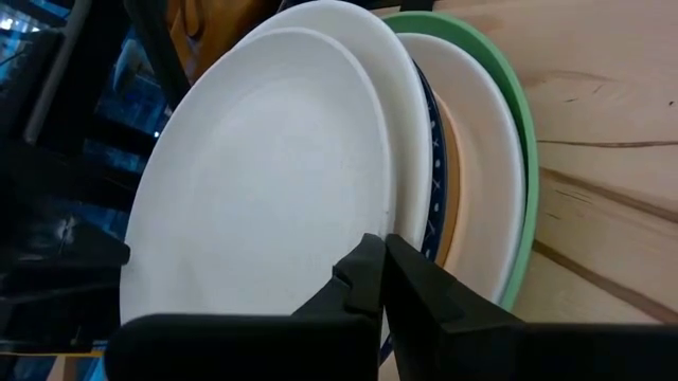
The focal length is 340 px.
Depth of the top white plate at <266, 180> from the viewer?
about 7.1 in
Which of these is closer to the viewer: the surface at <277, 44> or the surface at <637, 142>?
the surface at <637, 142>
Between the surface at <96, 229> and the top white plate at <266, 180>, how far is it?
about 4.0 in
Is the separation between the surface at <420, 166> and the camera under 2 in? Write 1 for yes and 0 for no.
0
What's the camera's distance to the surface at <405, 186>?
about 4.4 in
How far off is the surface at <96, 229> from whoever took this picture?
about 7.4 in
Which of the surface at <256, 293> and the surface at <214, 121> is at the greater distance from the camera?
the surface at <214, 121>
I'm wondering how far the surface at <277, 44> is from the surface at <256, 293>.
about 4.8 in
